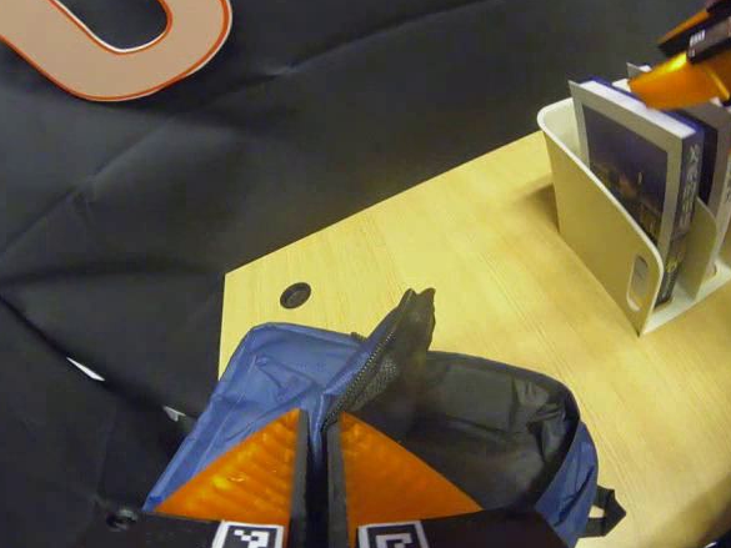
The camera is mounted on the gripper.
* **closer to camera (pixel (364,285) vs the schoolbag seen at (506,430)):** The schoolbag seen at (506,430)
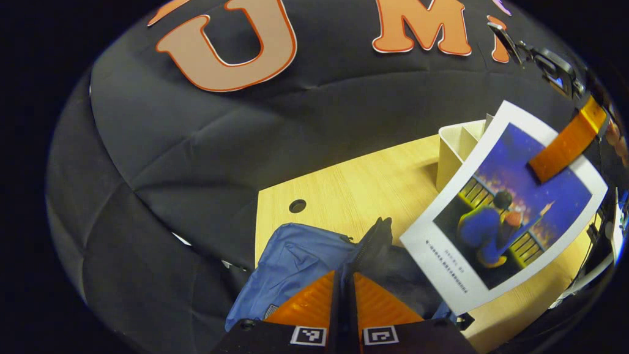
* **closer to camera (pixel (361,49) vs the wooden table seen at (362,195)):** Pixel (361,49)
